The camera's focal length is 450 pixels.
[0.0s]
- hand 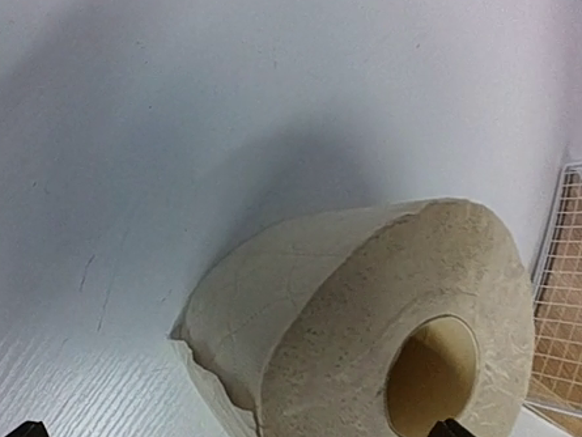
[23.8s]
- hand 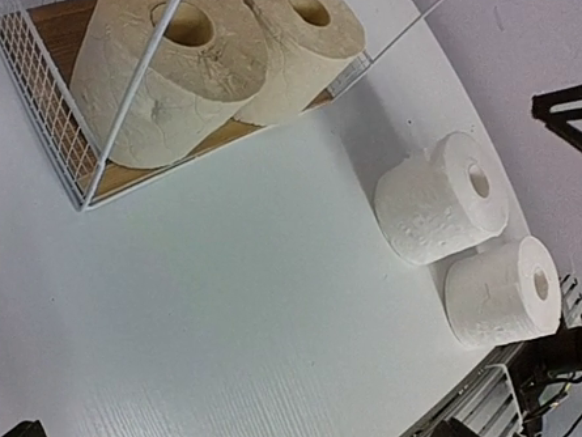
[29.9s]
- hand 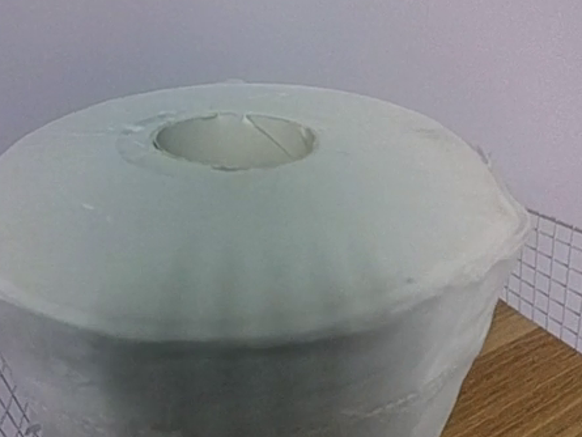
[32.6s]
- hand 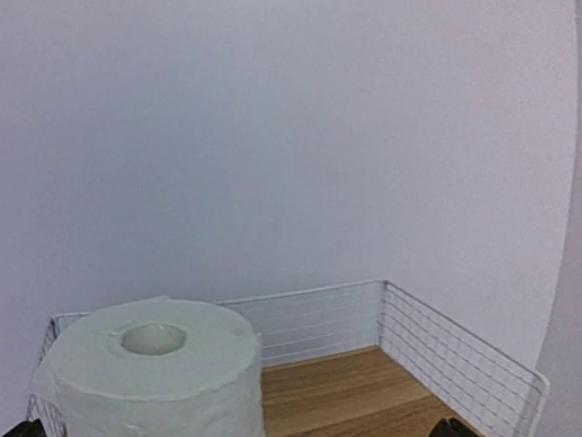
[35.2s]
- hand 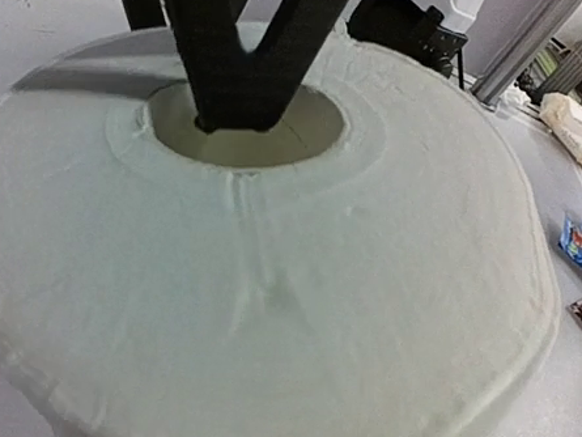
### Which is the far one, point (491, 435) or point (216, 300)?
point (491, 435)

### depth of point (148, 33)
10.9 cm

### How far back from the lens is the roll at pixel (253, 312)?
6.7 cm

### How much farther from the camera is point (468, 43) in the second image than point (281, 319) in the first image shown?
59.9 cm

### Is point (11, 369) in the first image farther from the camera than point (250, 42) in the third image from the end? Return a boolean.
false

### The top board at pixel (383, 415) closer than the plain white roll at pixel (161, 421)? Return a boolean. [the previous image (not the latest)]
false

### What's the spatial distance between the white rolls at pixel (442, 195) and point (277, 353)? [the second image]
20.4 cm

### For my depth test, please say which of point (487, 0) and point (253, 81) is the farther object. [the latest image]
point (487, 0)

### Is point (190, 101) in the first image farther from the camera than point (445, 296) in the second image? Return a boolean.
false

